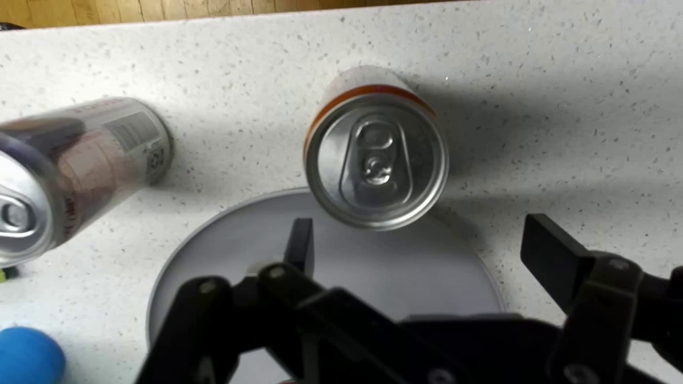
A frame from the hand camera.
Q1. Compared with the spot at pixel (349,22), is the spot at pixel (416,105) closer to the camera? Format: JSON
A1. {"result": true}

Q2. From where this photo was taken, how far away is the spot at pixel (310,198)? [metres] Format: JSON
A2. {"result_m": 0.260}

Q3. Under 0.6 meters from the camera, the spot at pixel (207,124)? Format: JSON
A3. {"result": true}

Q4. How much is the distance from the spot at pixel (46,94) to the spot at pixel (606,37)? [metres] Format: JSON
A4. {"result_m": 0.338}

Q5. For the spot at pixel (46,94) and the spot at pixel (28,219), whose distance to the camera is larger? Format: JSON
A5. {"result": "spot at pixel (46,94)"}

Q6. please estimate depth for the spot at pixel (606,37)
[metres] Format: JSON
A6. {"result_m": 0.226}

